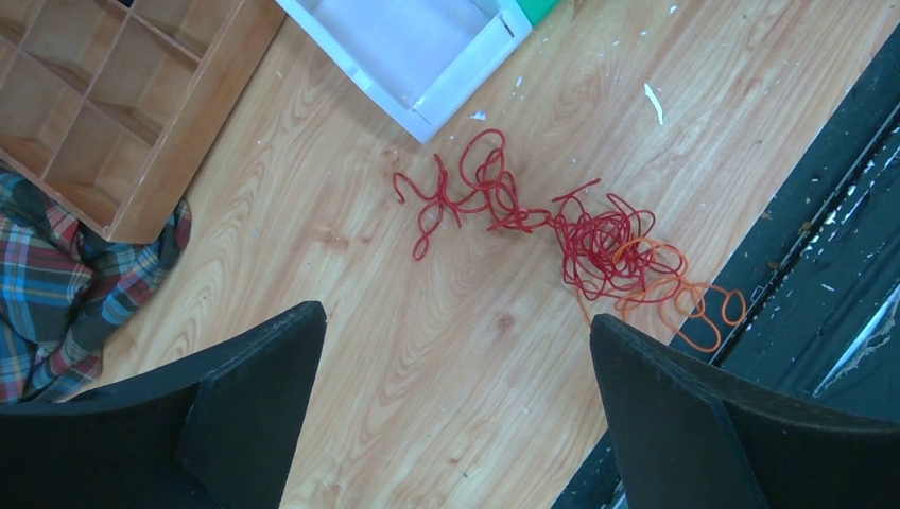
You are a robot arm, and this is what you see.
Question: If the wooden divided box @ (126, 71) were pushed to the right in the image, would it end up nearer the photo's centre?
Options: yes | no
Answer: yes

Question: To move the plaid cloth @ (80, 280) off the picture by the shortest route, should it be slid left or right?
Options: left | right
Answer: left

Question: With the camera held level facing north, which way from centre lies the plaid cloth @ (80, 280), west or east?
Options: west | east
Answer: west

